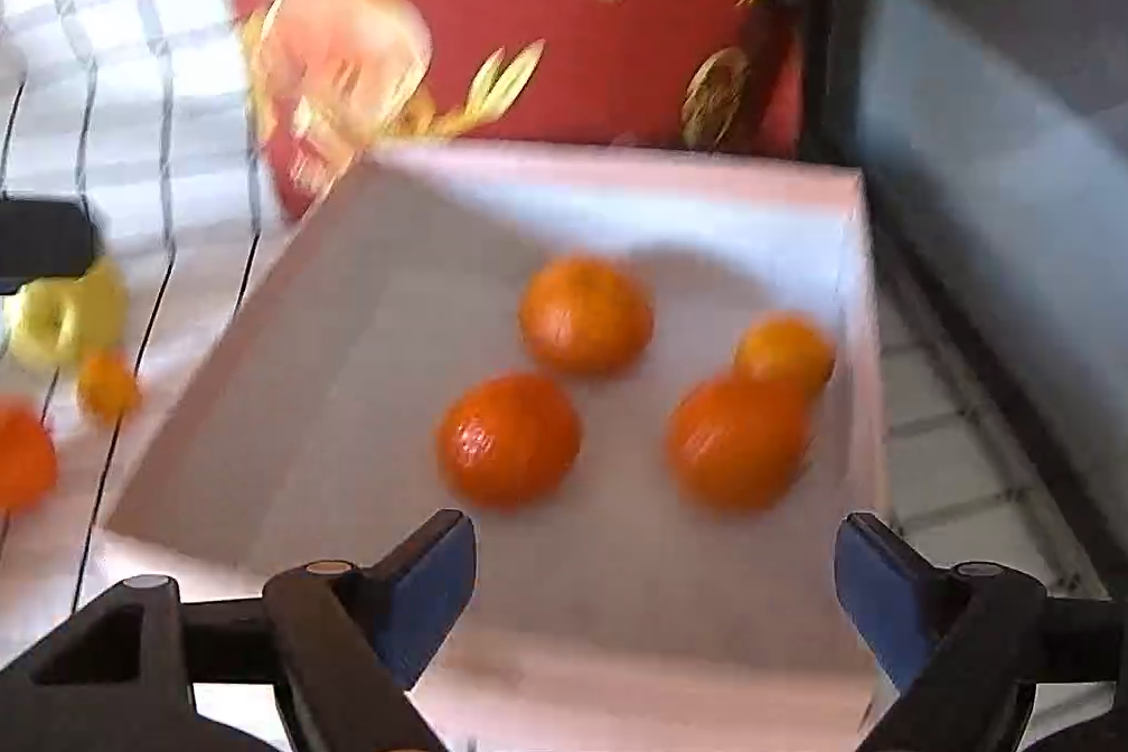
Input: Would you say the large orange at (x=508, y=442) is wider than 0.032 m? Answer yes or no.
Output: Yes.
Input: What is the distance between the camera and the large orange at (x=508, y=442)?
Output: 0.243 m.
